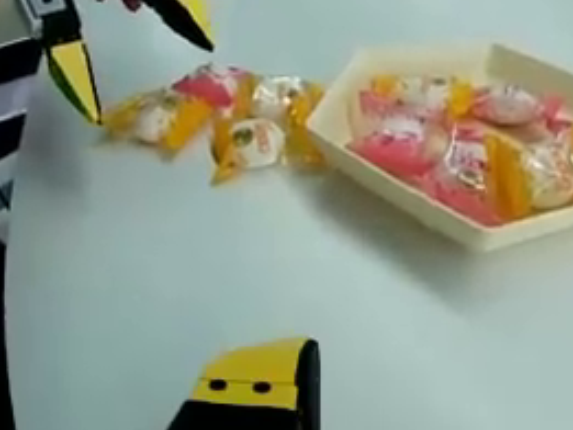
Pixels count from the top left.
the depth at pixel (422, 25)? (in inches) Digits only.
17.5
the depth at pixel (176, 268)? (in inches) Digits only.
8.7
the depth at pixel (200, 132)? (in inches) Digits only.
12.0
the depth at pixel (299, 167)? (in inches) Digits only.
10.7
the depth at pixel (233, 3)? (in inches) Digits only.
20.5
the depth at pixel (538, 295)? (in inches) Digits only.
7.3
